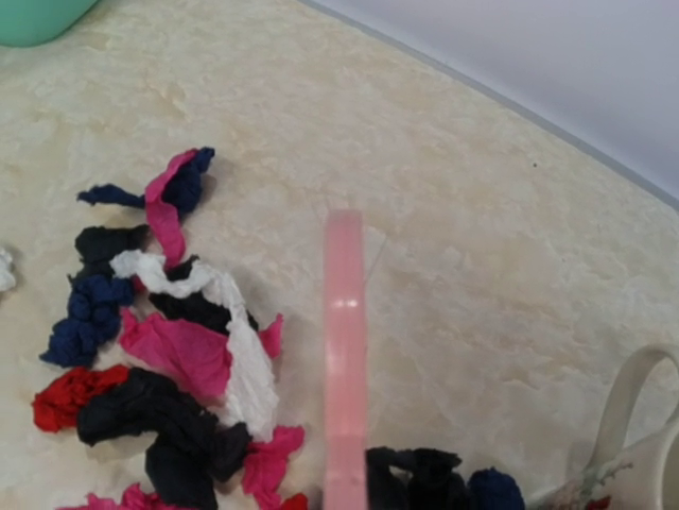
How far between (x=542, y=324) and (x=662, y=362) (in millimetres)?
106

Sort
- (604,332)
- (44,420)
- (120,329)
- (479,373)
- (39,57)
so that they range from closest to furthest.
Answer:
(44,420) → (120,329) → (479,373) → (604,332) → (39,57)

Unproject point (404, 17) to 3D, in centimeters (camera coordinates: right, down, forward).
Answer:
(7.4, -24.9, 53.8)

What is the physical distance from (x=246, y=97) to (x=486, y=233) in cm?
22.7

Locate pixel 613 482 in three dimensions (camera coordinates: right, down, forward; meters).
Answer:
(0.115, 0.094, 0.198)

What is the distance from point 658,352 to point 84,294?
0.32 metres

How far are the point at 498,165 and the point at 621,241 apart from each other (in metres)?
0.13

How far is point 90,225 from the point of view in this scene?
0.35 meters

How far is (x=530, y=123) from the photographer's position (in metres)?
0.50

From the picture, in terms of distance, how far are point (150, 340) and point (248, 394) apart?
0.07m

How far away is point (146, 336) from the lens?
11.40 inches

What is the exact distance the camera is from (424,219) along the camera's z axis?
0.40 metres

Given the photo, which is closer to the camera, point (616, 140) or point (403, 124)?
point (403, 124)

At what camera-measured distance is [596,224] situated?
0.44 metres

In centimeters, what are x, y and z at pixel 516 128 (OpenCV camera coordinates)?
(17.1, -12.0, 48.9)

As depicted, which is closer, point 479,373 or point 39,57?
point 479,373

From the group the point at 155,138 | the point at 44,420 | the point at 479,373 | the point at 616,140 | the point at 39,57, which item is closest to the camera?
the point at 44,420

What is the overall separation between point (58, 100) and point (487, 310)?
0.38 meters

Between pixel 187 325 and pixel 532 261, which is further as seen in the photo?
pixel 532 261

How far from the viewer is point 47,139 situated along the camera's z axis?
38.3 centimetres

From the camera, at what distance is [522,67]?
508 millimetres

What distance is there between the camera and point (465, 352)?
0.34m

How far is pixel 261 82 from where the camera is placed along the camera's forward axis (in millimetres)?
461
